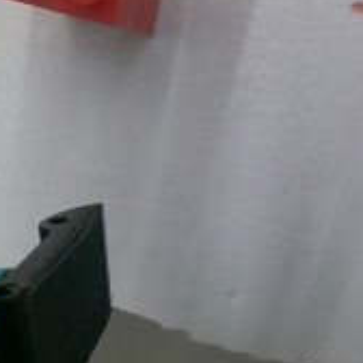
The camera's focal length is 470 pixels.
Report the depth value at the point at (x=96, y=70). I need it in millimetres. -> Roughly 171 millimetres
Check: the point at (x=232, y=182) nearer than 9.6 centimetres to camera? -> No
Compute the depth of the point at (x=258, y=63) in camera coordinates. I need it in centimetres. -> Roughly 15.9 centimetres
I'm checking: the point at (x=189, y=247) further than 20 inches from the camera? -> No
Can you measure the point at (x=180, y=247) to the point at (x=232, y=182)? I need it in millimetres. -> Roughly 32 millimetres
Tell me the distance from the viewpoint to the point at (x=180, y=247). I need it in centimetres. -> Roughly 17.7 centimetres
